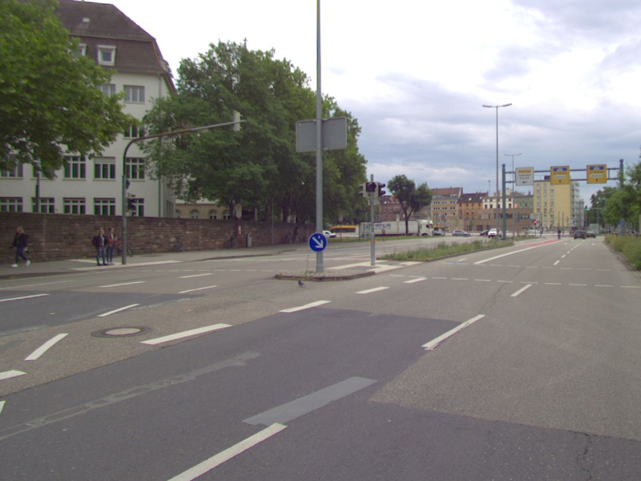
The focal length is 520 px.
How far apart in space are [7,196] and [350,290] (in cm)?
4351

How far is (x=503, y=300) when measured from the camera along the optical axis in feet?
34.5

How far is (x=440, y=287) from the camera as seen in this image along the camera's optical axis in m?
12.7

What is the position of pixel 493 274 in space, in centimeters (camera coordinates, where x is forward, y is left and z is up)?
(1613, -549, -107)

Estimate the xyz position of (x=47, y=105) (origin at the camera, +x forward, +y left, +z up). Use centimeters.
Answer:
(2040, 994, 486)

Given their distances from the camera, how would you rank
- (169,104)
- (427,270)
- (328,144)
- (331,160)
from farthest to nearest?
(331,160) → (169,104) → (427,270) → (328,144)

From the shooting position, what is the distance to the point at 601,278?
49.0ft

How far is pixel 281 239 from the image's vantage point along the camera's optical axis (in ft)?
182

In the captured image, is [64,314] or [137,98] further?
[137,98]

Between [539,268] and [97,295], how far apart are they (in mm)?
14409

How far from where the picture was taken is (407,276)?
15593mm

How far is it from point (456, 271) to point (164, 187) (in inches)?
1489

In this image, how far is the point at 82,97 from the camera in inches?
934

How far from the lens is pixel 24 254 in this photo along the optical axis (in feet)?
80.9

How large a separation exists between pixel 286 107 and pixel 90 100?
2494 centimetres

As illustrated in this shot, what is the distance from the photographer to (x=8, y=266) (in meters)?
23.0

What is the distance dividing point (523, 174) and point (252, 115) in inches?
1023

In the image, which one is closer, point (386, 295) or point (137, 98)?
point (386, 295)

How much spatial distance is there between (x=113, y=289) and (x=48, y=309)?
10.0 ft

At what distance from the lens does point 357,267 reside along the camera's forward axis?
1855 centimetres

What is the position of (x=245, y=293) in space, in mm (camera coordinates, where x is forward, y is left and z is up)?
(11385, 1543, -1088)

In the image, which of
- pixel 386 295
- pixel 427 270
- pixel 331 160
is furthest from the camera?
pixel 331 160

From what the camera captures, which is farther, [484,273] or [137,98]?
[137,98]
